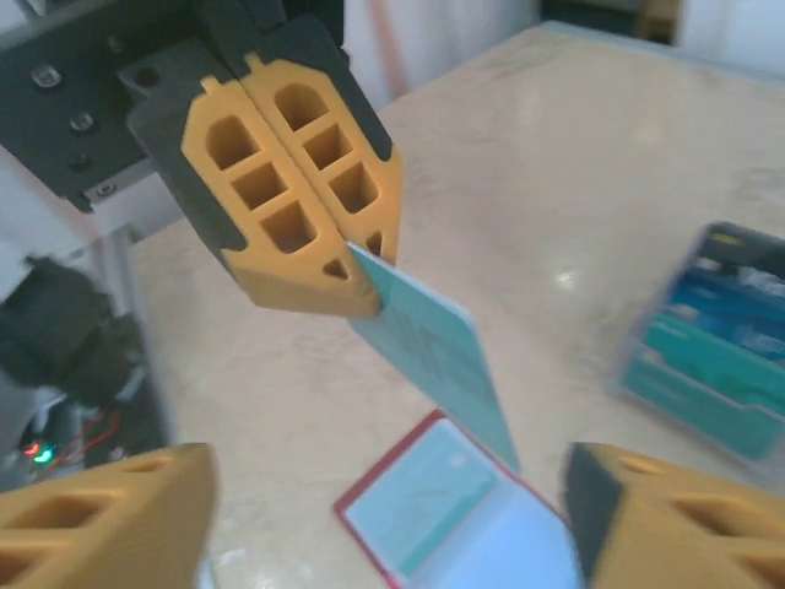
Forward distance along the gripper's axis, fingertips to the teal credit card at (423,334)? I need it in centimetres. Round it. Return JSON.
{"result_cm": 3}
